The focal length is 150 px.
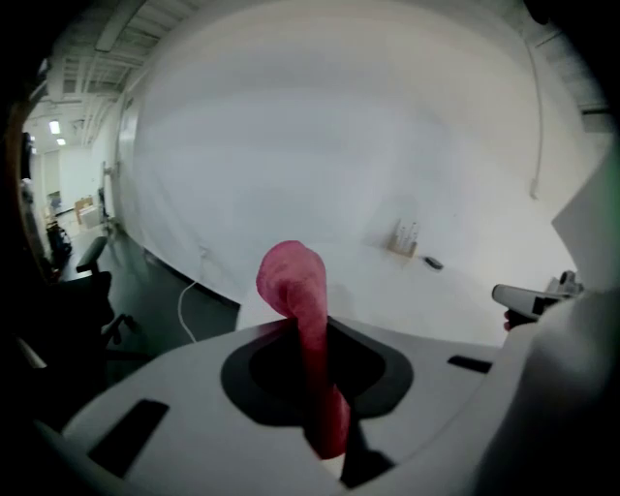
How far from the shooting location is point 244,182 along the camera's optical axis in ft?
1.910

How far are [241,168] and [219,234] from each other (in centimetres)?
37.9

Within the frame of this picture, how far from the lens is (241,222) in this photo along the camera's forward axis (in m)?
0.658

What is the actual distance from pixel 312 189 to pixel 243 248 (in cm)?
45.5

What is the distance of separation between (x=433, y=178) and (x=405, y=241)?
26.4 centimetres

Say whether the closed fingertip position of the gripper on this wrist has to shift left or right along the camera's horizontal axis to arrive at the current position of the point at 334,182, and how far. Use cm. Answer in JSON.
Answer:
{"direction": "right", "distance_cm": 7.9}

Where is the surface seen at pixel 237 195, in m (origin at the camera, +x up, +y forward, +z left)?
(0.243, 0.611, 0.338)

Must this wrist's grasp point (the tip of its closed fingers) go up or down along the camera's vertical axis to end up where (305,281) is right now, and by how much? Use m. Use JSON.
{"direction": "up", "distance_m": 0.030}

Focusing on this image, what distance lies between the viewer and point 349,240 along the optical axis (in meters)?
0.572

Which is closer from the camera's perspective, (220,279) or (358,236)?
(358,236)

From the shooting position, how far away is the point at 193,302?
85.9 cm

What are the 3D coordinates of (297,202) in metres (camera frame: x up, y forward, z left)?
(0.179, 0.565, 0.052)

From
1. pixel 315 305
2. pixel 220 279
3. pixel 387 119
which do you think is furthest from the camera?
pixel 220 279

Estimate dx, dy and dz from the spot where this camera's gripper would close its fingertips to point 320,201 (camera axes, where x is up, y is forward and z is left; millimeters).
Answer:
(233, 433, -27)

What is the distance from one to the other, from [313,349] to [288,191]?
1.846ft

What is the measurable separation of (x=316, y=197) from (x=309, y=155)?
0.160 m

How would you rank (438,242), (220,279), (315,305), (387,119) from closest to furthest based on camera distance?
(315,305)
(387,119)
(438,242)
(220,279)

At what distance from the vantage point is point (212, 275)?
2.816ft

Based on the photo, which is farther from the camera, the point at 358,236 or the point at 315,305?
the point at 358,236

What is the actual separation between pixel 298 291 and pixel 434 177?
628 mm

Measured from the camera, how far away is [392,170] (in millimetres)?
444

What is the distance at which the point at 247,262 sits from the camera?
0.736 meters

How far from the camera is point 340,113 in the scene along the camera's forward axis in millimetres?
406

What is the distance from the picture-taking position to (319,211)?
1.832 ft

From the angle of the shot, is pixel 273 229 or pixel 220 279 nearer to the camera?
pixel 273 229

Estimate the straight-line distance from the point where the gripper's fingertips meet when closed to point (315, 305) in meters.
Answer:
0.023

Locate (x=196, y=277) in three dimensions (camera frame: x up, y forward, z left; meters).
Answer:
(-0.226, 0.922, 0.865)
